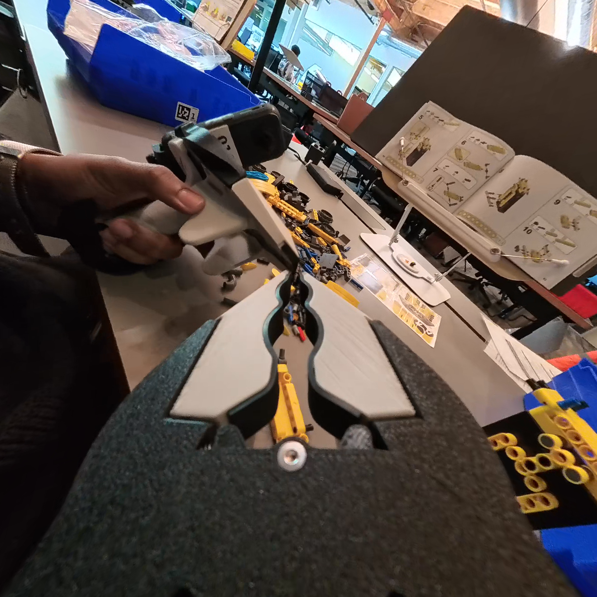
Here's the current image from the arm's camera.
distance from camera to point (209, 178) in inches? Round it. 7in
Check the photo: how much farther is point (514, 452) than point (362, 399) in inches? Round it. 4in
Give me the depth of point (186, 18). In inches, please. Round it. 55in
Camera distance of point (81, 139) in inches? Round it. 12in
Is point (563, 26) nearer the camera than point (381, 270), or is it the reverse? point (381, 270)
